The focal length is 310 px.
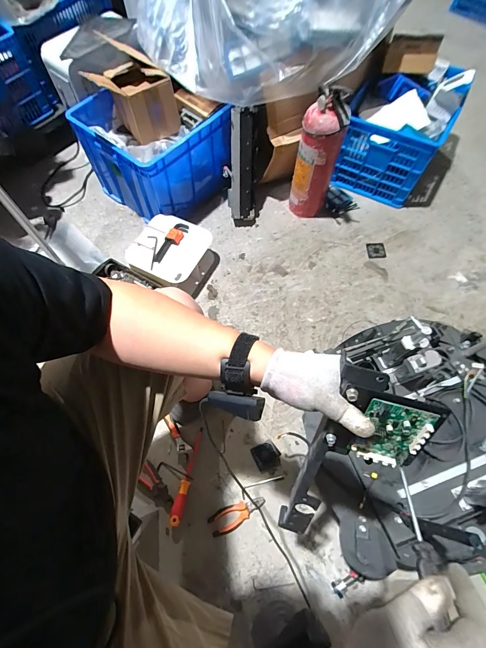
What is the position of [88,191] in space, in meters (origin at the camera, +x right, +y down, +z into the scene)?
(-0.651, -0.546, 1.285)

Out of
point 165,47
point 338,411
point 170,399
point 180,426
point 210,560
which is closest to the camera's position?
point 338,411

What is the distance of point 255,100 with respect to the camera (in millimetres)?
1004

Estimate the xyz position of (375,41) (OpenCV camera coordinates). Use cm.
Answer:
(39.0, -83.3, 97.8)

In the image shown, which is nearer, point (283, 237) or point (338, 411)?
point (338, 411)

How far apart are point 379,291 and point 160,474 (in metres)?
0.93

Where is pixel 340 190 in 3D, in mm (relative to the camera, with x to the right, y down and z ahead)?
(386, -530, 1286)

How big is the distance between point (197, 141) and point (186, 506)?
113.9cm

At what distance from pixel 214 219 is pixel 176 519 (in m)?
1.04

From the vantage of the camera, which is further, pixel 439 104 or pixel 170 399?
pixel 439 104

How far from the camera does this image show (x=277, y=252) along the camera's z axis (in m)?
1.18

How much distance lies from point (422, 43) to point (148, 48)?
90.9 cm

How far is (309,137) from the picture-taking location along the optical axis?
38.89 inches

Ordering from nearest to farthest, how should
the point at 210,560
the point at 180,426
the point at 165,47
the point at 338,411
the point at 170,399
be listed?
the point at 338,411 → the point at 170,399 → the point at 210,560 → the point at 180,426 → the point at 165,47

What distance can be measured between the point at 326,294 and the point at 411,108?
2.375 feet

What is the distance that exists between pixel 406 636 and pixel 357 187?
4.453ft

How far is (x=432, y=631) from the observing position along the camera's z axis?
250 millimetres

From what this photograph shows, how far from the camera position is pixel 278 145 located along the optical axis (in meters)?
1.10

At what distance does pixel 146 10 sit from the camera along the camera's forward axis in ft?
3.50

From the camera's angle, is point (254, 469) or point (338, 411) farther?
point (254, 469)

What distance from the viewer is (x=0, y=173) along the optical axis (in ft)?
3.85

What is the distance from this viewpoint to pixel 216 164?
1.24 m

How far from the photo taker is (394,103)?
3.829ft
